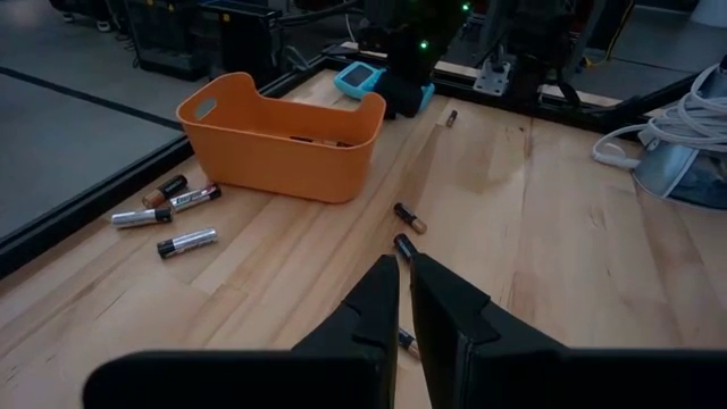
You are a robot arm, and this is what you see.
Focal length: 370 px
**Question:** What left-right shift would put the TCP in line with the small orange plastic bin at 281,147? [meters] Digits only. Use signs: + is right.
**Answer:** -0.09

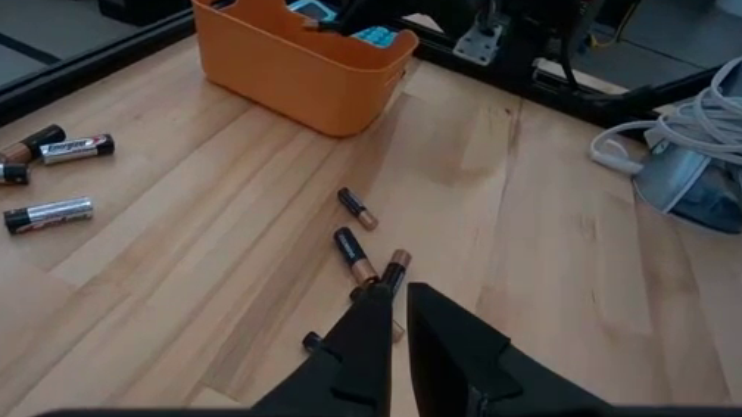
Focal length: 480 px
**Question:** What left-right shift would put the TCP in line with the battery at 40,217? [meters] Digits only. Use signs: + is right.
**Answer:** -0.21

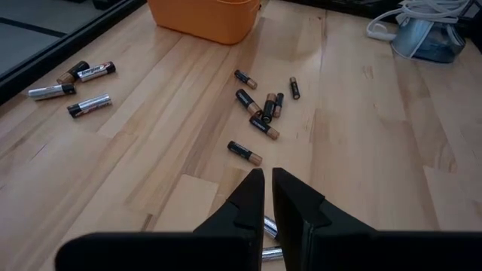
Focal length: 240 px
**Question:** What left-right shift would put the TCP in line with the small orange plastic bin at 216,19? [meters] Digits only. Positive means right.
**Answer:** -0.05

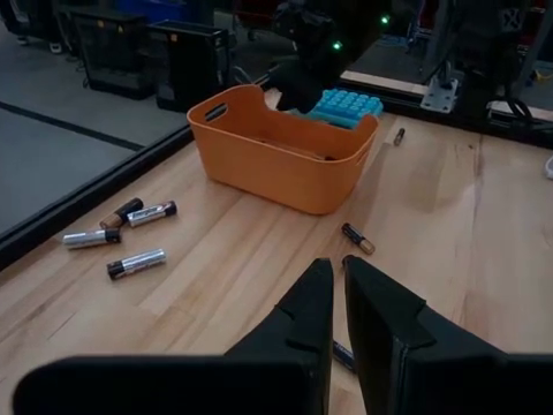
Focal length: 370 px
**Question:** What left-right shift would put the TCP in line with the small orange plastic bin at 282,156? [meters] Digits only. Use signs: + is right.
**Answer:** -0.03

